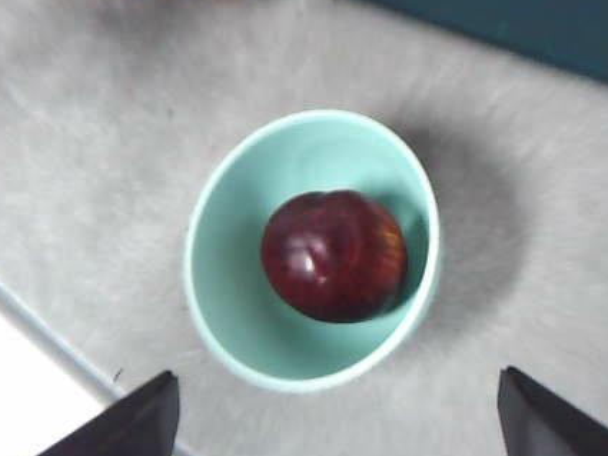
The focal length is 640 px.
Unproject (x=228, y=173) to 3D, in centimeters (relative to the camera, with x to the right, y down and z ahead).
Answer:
(-3.8, -2.7, 32.5)

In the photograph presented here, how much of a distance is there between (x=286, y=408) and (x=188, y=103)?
0.193 meters

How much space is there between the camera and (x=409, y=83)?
33.1cm

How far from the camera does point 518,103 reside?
0.302 metres

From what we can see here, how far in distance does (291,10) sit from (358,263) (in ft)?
0.601

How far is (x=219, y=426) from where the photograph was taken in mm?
335

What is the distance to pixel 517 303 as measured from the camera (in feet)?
0.919

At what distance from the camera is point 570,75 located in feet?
0.961

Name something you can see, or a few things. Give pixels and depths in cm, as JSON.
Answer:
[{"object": "bowl", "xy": [228, 278], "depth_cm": 32.6}]

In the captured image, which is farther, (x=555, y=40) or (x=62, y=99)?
(x=62, y=99)

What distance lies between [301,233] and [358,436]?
10.3cm

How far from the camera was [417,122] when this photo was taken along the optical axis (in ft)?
1.064

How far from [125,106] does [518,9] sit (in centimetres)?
24.7

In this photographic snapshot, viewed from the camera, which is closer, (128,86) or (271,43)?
(271,43)

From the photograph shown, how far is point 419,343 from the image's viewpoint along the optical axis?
296mm

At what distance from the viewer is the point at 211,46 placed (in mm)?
401

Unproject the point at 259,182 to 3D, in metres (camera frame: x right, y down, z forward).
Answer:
(-0.023, -0.023, 0.332)

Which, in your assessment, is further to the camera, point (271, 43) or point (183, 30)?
point (183, 30)
